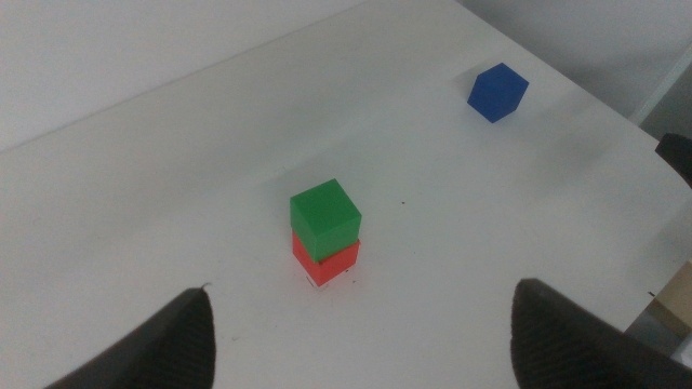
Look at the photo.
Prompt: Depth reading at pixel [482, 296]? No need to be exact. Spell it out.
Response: Fifty-four centimetres.

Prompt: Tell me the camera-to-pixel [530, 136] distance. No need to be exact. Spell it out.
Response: Sixty-eight centimetres.

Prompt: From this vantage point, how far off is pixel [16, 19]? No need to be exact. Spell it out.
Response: Fifty-one centimetres.

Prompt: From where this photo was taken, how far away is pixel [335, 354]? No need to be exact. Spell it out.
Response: Forty-nine centimetres.

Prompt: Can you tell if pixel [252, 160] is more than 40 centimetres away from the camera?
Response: Yep.

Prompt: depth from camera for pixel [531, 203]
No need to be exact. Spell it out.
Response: Sixty-two centimetres.

